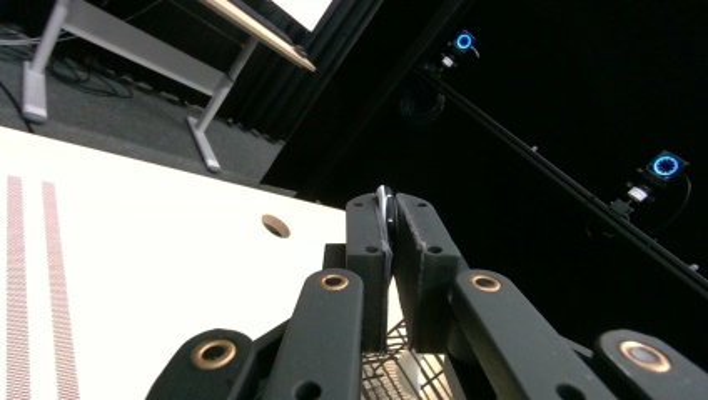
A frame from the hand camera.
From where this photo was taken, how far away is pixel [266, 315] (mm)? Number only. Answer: 377
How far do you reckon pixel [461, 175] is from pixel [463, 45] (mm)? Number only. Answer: 563
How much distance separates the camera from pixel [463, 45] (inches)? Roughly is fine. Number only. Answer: 61
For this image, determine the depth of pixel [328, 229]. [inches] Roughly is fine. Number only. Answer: 25
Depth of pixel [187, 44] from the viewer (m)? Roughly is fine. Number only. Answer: 1.93
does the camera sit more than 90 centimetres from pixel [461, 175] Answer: Yes.
